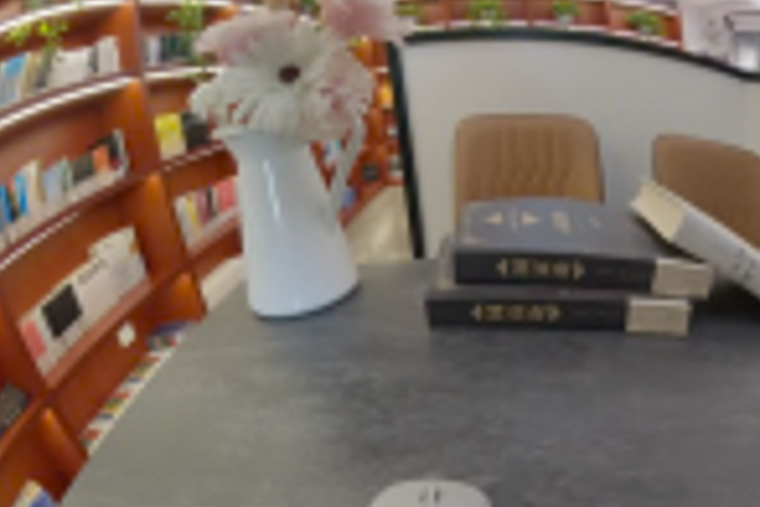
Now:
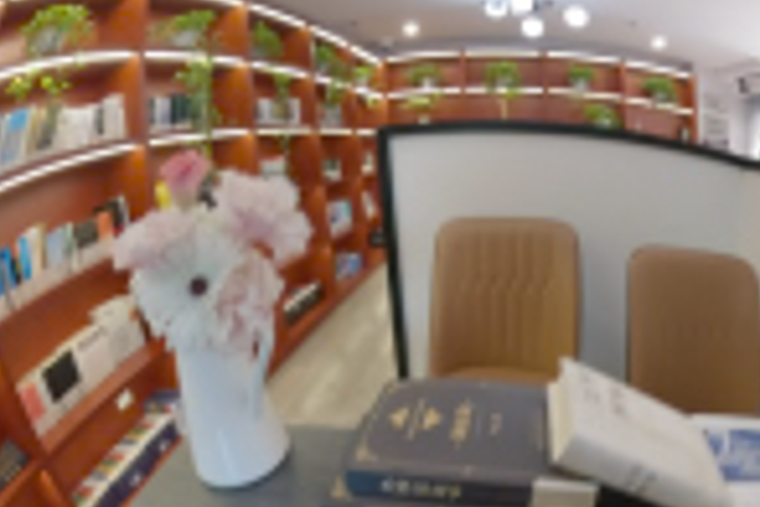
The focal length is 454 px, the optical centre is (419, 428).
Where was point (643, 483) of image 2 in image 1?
[747, 270]
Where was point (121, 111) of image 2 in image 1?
[115, 51]
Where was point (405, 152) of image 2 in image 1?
[418, 59]
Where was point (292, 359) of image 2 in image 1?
hidden
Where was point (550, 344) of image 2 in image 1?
hidden
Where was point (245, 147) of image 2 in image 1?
hidden
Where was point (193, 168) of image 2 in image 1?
out of view
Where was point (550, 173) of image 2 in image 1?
[563, 75]
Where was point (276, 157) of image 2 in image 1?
hidden
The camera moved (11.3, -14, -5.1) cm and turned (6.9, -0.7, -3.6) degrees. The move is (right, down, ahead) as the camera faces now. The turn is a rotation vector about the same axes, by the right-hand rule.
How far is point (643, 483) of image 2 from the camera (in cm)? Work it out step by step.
Same point in image 1: (747, 270)
Lens distortion: too large to triangulate
Estimated depth ≈ 37.9 cm
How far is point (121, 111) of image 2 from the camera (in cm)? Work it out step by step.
Same point in image 1: (115, 51)
Lens distortion: too large to triangulate
Estimated depth ≈ 111.4 cm
